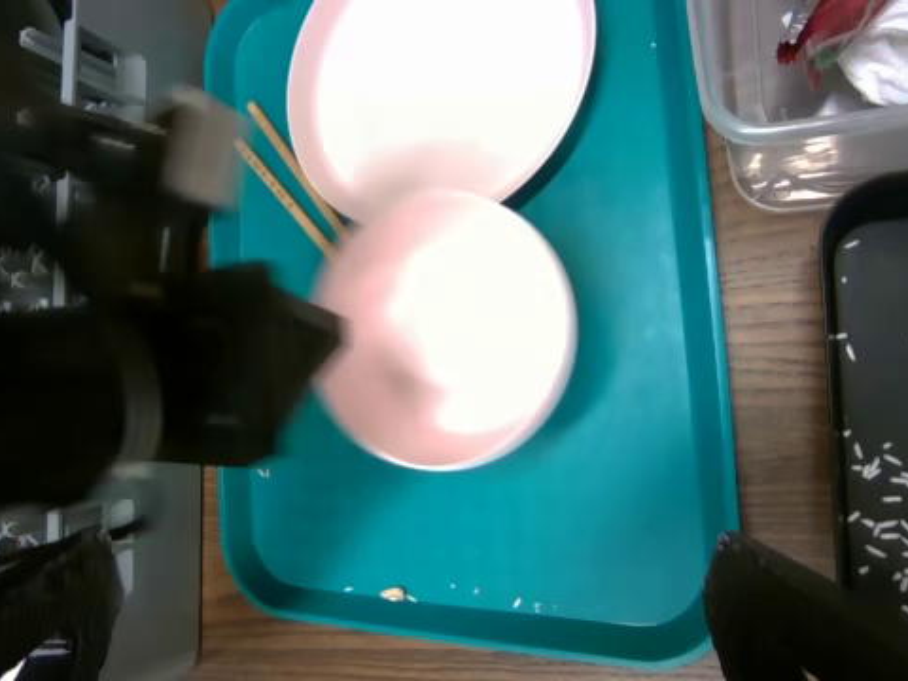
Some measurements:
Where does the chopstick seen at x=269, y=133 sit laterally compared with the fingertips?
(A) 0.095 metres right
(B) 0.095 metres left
B
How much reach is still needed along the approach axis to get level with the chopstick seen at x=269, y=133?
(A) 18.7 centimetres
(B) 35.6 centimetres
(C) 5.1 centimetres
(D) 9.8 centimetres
B
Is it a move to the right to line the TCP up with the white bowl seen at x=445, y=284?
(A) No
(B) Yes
B
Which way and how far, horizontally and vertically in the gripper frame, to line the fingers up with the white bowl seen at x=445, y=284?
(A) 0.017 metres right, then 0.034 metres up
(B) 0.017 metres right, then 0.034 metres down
B
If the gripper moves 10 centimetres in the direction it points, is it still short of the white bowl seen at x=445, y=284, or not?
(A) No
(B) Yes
B
